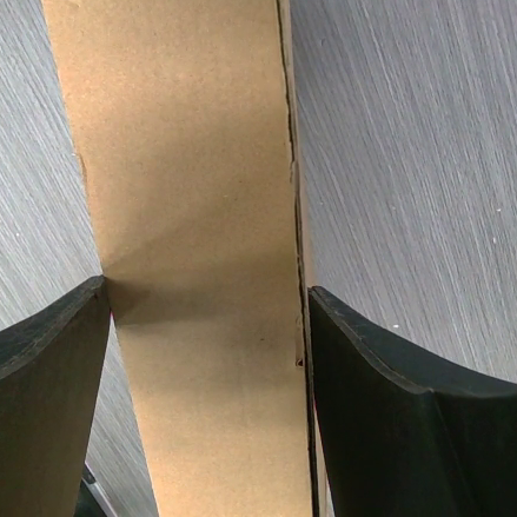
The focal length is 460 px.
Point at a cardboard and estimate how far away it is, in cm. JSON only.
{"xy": [172, 60], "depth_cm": 11.4}
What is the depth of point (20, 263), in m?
0.344
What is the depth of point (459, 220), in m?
0.313
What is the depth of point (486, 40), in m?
0.273
